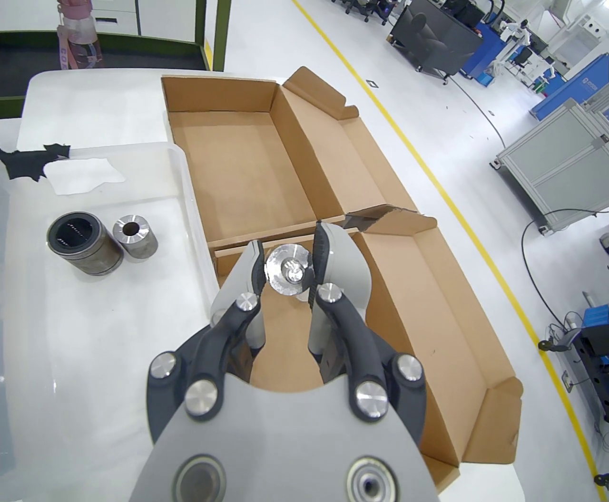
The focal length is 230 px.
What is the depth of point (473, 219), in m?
1.69
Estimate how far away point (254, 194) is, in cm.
39.2
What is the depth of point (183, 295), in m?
0.30
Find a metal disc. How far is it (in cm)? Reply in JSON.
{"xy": [286, 267], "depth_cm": 11.9}
